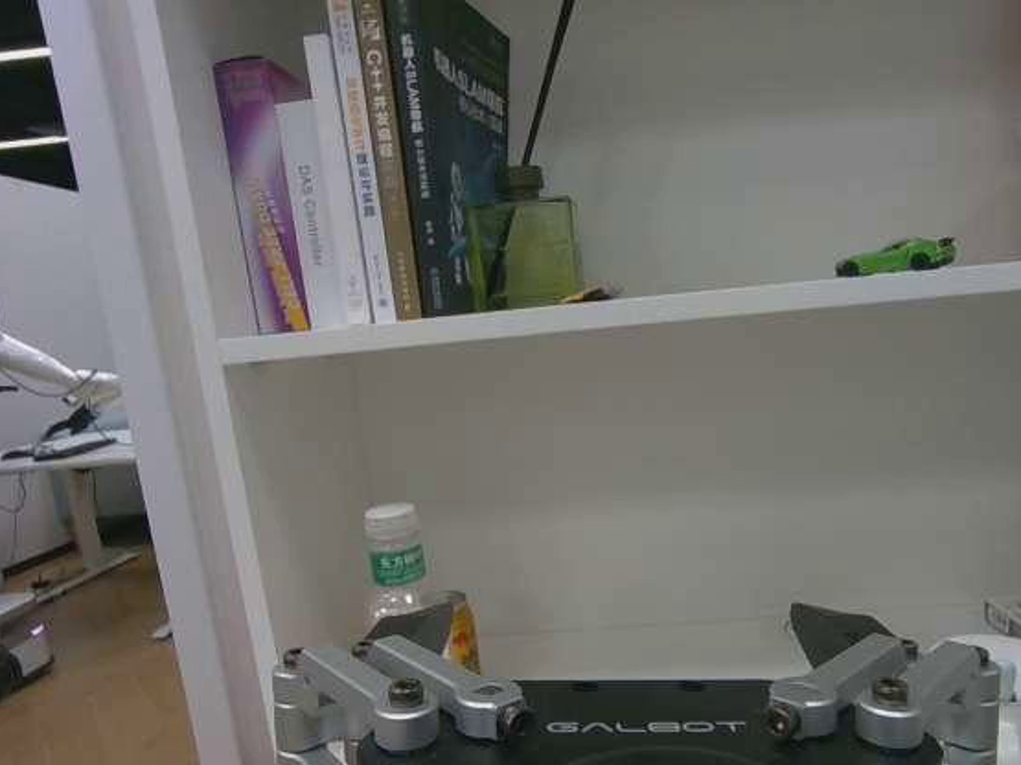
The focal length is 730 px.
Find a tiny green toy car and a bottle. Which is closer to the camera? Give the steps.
Tiny green toy car: pixel (900, 256), depth ≈ 51.7 cm
Bottle: pixel (523, 252), depth ≈ 60.3 cm
Comparison: 51.7 < 60.3
Closer: tiny green toy car
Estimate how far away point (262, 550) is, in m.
0.553
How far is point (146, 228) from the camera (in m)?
0.751
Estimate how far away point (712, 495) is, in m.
0.759
